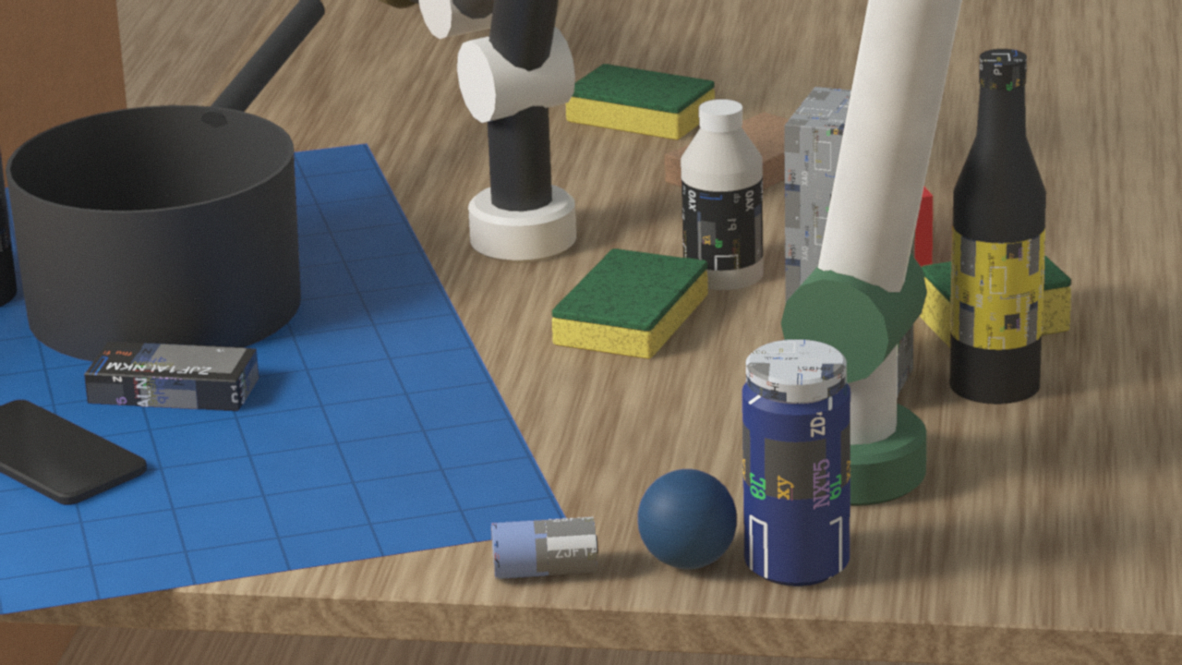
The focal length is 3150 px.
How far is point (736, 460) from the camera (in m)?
2.005
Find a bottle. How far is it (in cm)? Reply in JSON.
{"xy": [998, 246], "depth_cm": 201.7}
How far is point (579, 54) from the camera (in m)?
2.691
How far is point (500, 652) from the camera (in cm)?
340.9
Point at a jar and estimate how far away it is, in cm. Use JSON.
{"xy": [796, 463], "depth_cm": 181.6}
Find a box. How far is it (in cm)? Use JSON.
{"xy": [172, 376], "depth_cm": 208.9}
